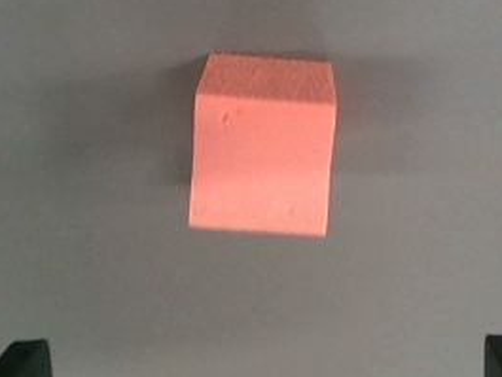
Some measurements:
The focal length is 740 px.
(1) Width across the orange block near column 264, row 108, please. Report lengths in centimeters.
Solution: That'd be about 5.9 cm.
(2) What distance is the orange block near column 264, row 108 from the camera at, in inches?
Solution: Looks like 12.4 in.
